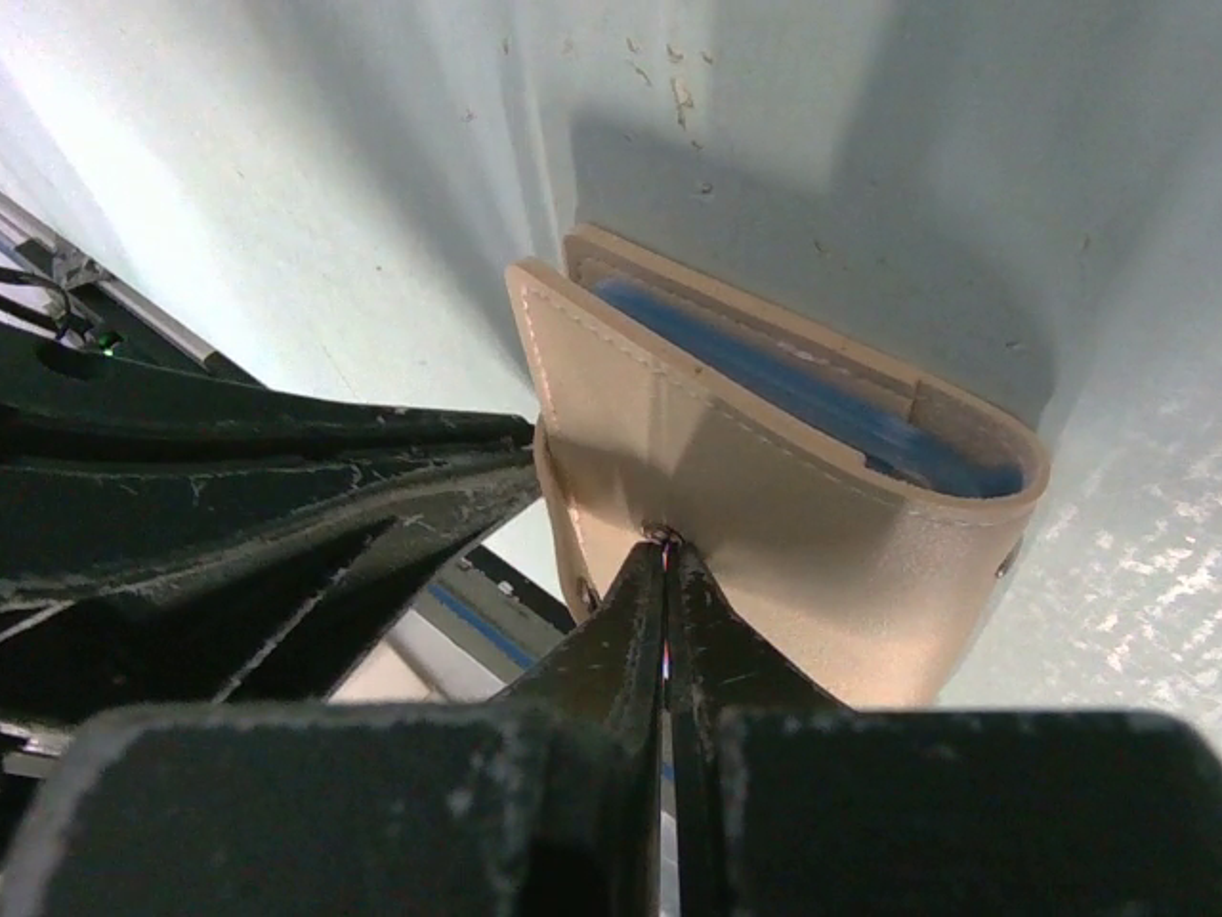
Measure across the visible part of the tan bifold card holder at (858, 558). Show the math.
Actual size ≈ 7.4 cm
Edge pixels: (540, 402), (988, 597)
Apparent size = √((988 − 540)² + (597 − 402)²) = 489 px
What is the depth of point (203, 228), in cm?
23.5
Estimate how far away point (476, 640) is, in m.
0.359
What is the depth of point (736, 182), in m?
0.099
